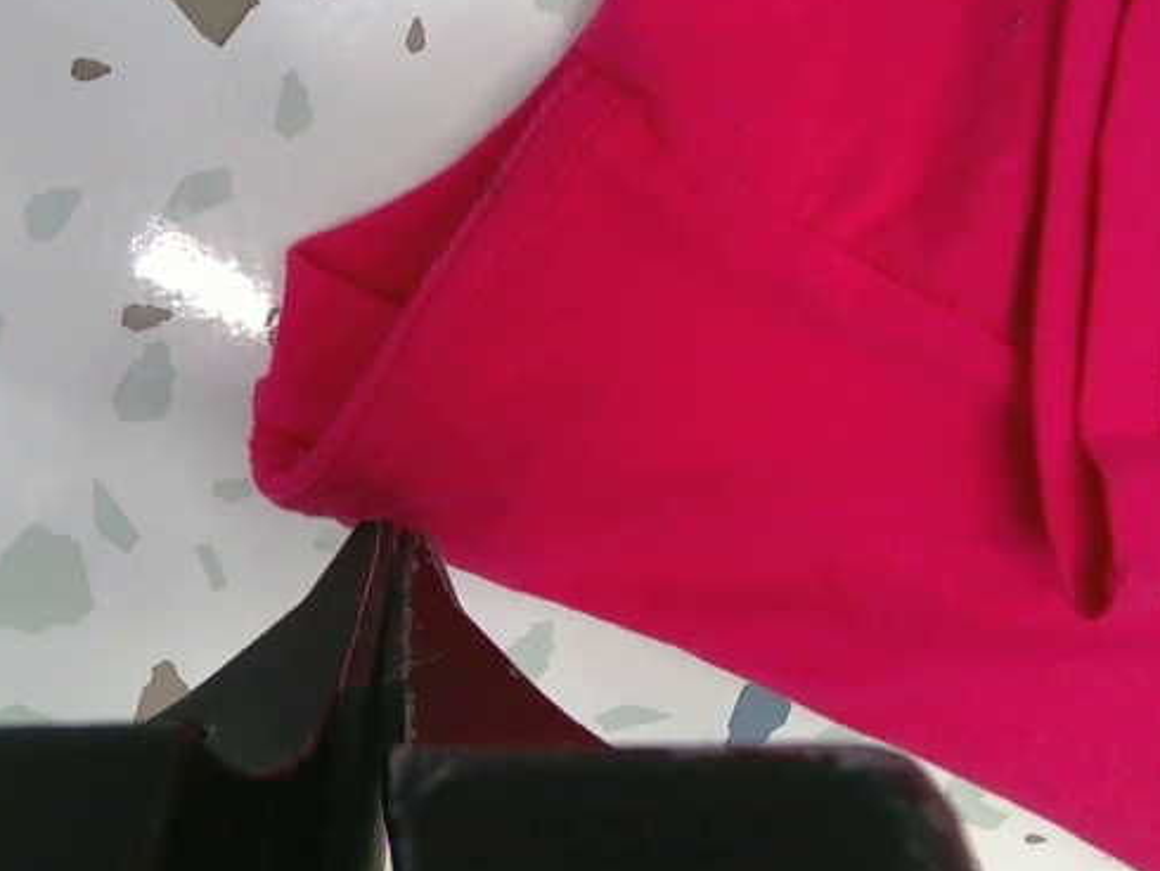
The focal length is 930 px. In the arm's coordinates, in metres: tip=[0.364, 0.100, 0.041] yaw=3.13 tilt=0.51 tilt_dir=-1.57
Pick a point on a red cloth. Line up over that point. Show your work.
Red cloth: at (775, 358)
Where the gripper would land: (400, 486)
Offset right in the image ≈ 0.067 m
Offset up in the image ≈ 0.025 m
Image right, in the arm's axes = (cos(yaw), sin(yaw)) = (cos(3.13), sin(3.13)) = (-1.000, 0.012)
Image up, in the arm's axes = (-sin(yaw), cos(yaw)) = (-0.012, -1.000)
Move = offset right × image right + offset up × image up = 0.067 × (-1.000, 0.012) + 0.025 × (-0.012, -1.000) = (-0.067, -0.024) m
New position = tip + move = (0.364, 0.100) + (-0.067, -0.024) = (0.297, 0.076) m
Length of the move = √((-0.067)² + (-0.024)²) = 0.071 m
Already lined up (within 0.02 m)? 0.071 ≥ 0.02, so no
